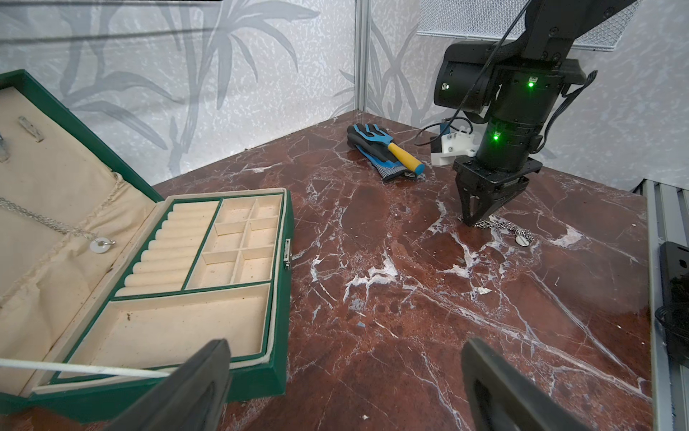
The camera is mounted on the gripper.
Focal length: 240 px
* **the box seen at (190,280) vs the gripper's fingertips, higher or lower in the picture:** higher
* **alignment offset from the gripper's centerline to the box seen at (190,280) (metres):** left by 0.152 and down by 0.075
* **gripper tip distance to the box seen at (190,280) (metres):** 0.210
